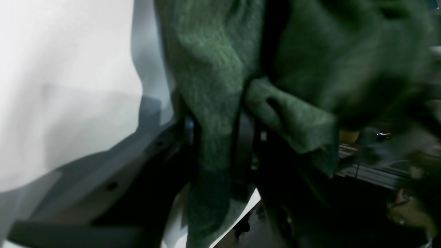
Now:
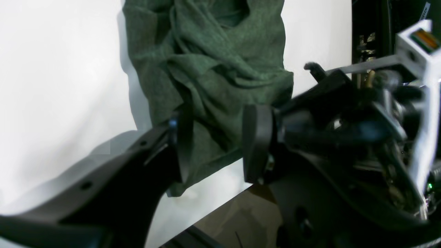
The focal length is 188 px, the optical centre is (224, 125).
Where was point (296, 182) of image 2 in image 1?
on the gripper
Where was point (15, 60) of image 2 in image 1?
out of view
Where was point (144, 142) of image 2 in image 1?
on the gripper
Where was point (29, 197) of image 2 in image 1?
out of view
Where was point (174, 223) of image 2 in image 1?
out of view
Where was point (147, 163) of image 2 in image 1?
on the gripper
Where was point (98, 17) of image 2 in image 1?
out of view
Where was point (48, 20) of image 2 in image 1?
out of view
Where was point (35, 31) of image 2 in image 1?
out of view
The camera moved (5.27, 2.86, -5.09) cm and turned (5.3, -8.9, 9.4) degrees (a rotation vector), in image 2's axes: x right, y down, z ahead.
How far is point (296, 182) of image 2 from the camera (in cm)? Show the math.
Match in image 1: it moves with the camera, so can't triangulate
Estimated depth ≈ 7.7 cm
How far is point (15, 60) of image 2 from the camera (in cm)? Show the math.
Match in image 1: out of view, so can't triangulate
Estimated depth ≈ 10.4 cm
